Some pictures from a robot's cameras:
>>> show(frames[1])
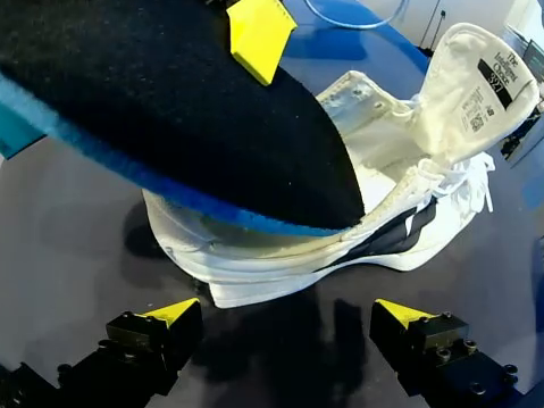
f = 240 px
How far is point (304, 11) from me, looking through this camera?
44.8cm
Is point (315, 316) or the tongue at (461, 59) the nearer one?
The tongue at (461, 59)
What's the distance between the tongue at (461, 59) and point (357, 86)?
6.9cm
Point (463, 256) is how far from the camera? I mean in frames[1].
18.0cm
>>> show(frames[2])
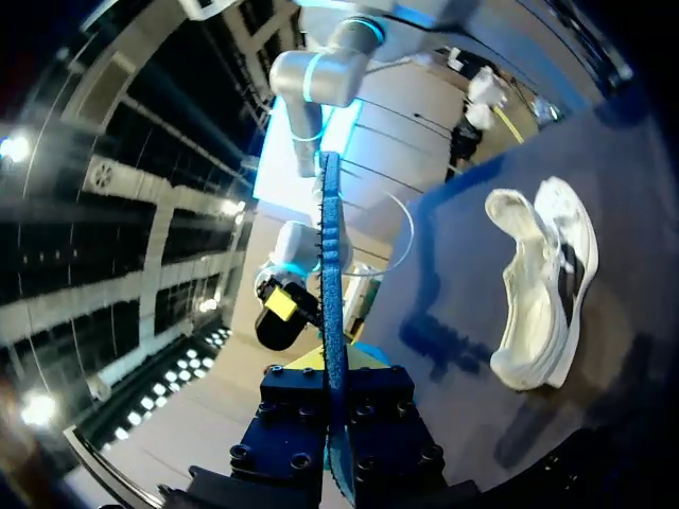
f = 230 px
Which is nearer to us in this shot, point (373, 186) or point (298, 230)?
Point (298, 230)
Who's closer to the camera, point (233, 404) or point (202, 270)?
Point (233, 404)
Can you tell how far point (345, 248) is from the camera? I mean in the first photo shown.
10.8cm
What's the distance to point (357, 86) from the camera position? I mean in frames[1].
10.6cm
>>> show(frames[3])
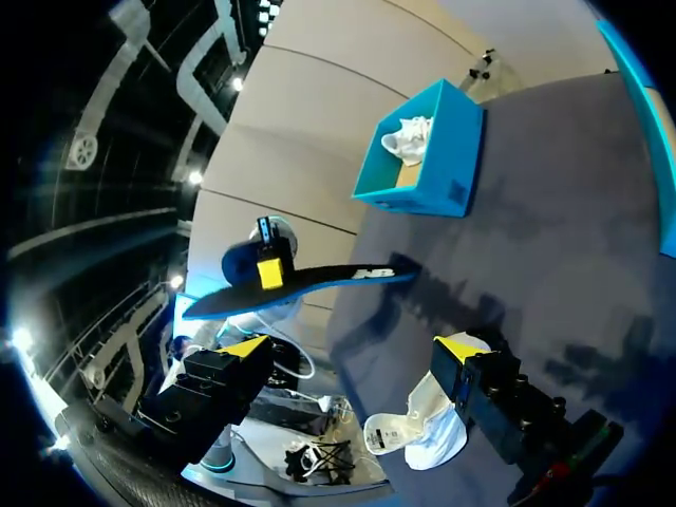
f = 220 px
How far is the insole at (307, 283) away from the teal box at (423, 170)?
29.7cm
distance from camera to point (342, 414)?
210.7cm
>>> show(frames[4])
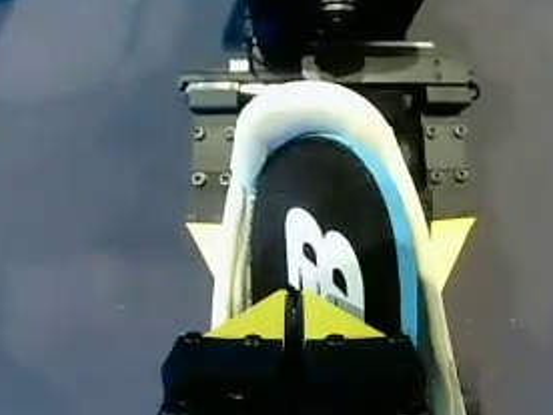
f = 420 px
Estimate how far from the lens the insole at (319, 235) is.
11.4cm
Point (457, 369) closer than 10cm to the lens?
No
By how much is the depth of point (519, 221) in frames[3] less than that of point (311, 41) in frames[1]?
5.9cm
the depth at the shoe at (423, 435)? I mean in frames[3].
23.5cm
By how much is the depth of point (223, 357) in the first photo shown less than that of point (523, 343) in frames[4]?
3.3cm
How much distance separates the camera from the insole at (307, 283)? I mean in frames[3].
21.7cm
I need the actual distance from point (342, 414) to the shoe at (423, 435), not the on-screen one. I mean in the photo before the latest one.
242.5cm
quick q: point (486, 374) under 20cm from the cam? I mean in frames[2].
No
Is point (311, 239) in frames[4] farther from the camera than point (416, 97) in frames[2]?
No
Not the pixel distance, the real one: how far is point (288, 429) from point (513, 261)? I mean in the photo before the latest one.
339.8cm
